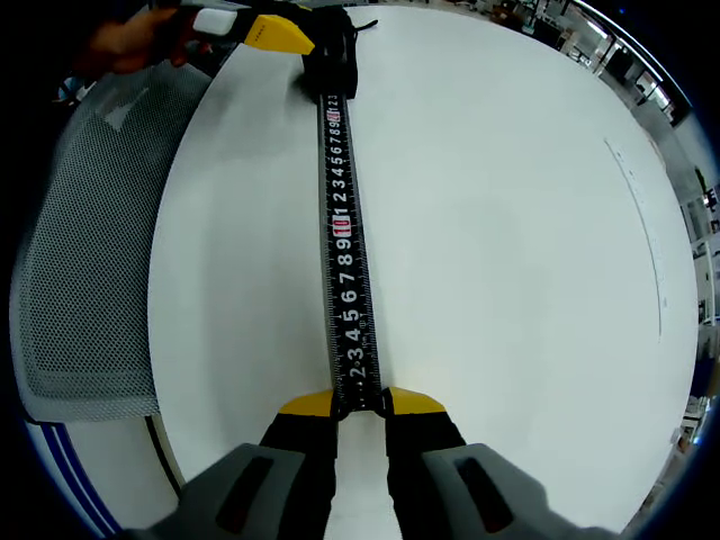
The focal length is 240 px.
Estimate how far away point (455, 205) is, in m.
0.14
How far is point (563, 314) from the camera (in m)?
0.13
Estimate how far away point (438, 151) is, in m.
0.15
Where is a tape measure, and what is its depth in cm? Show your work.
Location: (349, 298)
Edge pixels: (323, 256), (365, 251)
Apparent span = sqrt((365 - 323)^2 + (256 - 251)^2) = 42 px
Real span: about 2.3 cm
Distance from the camera = focal length * real span / apparent span = 240 * 2.3 / 42 = 13.1 cm
